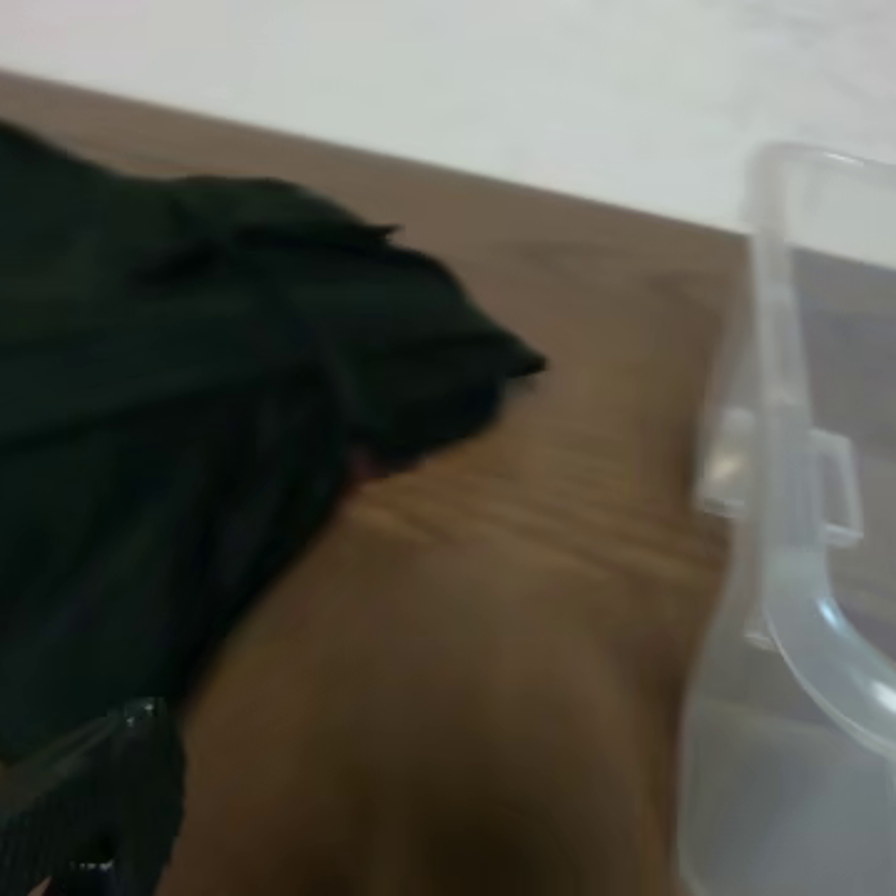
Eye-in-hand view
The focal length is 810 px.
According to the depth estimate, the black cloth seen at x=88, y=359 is 0.25 metres from the camera.
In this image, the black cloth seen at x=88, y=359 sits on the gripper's left.
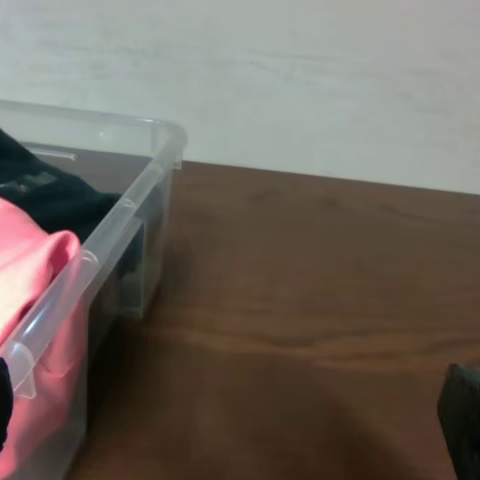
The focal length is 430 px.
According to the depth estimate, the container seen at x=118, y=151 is 0.35 metres from the camera.
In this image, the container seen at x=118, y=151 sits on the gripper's left.
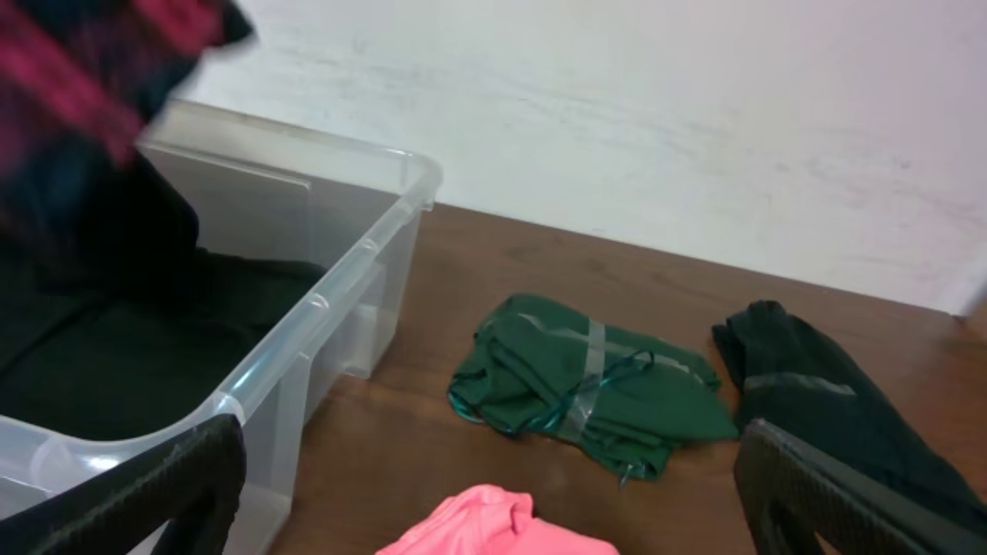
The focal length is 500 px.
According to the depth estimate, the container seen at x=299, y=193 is 0.36 metres from the camera.
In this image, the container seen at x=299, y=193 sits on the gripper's left.
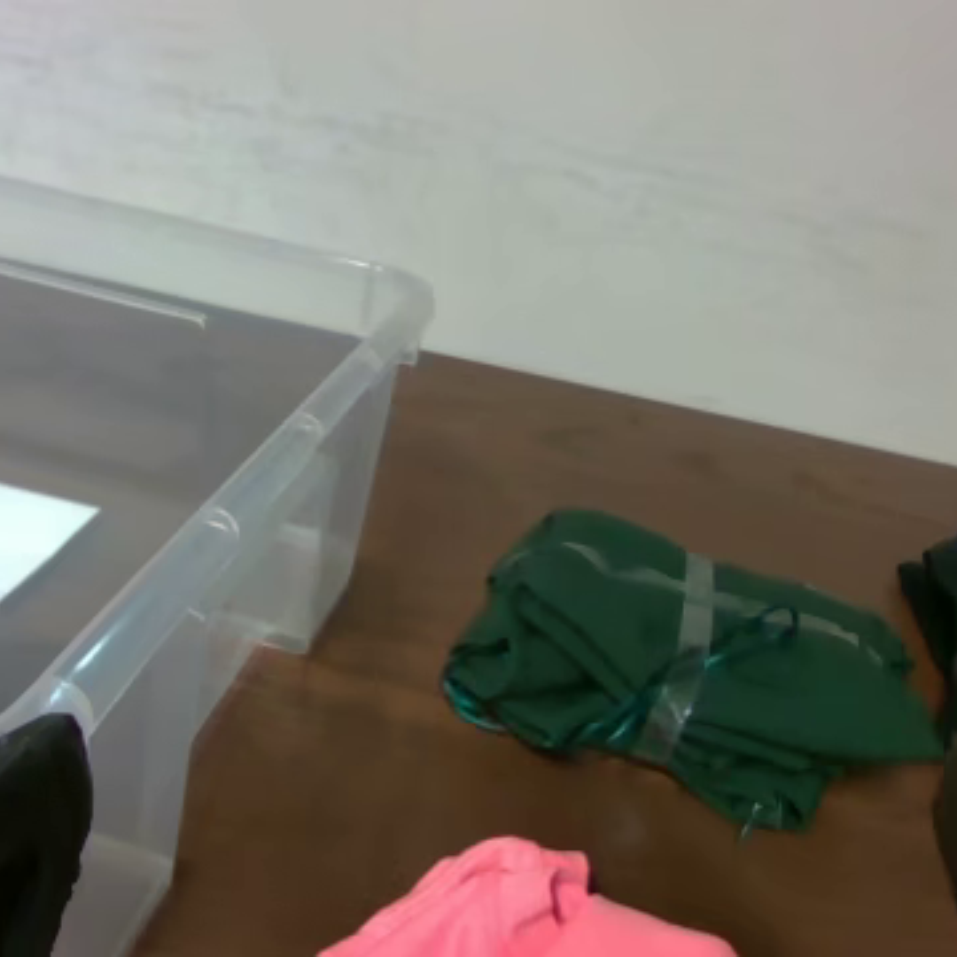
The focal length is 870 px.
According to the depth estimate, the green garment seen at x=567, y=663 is 0.31 metres from the camera.
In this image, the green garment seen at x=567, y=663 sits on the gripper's right.
